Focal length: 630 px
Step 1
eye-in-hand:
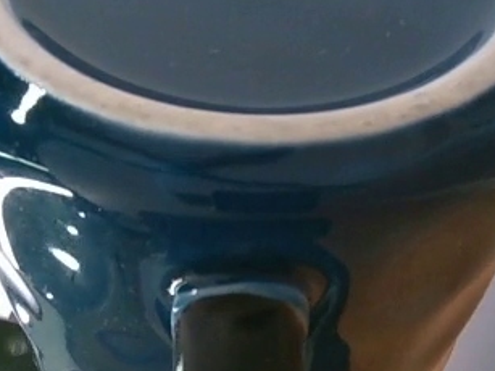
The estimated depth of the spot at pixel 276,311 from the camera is 69 millimeters.
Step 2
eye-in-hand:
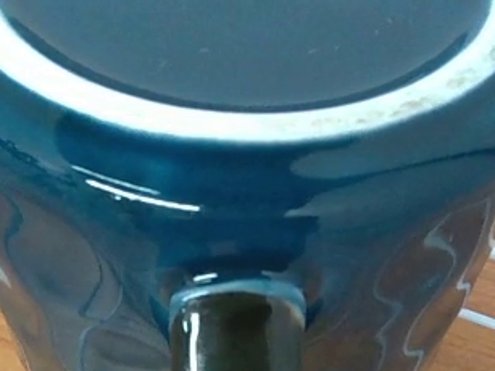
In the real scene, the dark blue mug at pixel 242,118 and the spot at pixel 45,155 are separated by 21 millimeters, point to point.
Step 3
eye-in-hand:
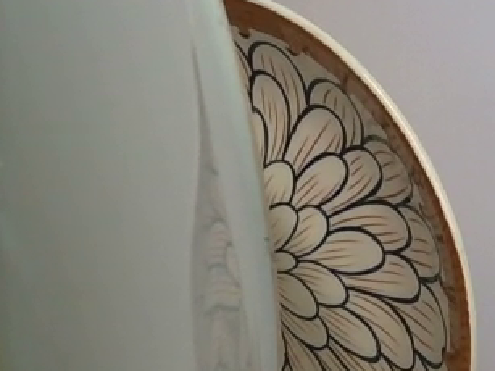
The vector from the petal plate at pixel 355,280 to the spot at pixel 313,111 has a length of 58 millimeters.
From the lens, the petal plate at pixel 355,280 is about 216 millimeters away.
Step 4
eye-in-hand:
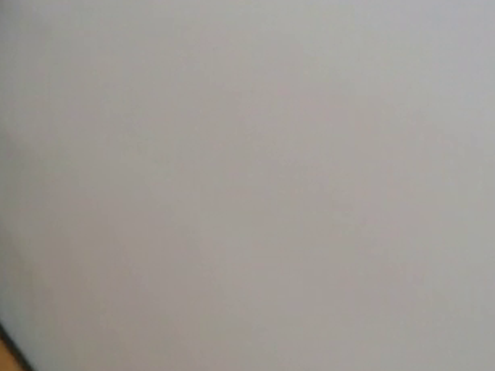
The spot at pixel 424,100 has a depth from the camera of 377 millimeters.
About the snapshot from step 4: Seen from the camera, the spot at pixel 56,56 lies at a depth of 655 millimeters.
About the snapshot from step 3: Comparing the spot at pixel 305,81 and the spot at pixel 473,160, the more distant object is the spot at pixel 473,160.
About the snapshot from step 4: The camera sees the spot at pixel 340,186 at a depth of 412 millimeters.
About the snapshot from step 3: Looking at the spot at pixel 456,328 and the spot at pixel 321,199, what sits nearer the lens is the spot at pixel 456,328.
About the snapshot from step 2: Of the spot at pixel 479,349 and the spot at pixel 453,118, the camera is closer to the spot at pixel 453,118.
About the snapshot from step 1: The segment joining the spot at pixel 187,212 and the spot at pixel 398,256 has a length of 29 millimeters.
